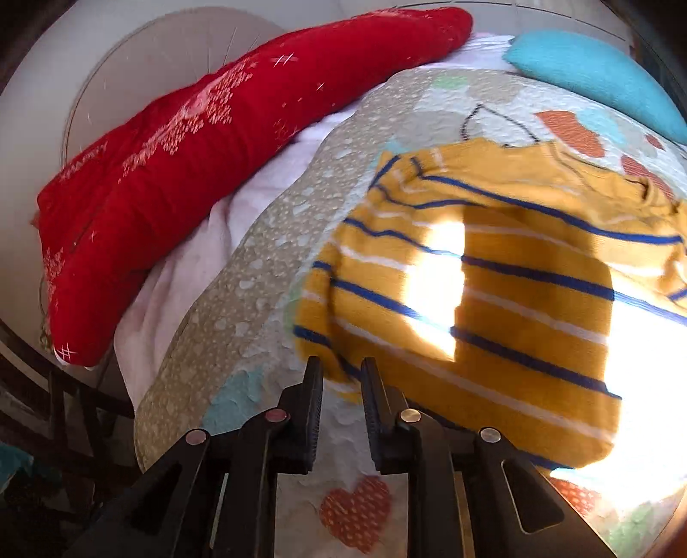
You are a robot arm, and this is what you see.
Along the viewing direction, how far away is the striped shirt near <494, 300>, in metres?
0.109
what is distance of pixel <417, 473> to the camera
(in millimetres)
54
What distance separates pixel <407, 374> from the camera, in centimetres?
12.0
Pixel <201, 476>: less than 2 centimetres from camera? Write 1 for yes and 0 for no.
0
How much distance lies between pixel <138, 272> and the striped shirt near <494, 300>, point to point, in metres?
0.417
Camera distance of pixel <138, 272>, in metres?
0.304
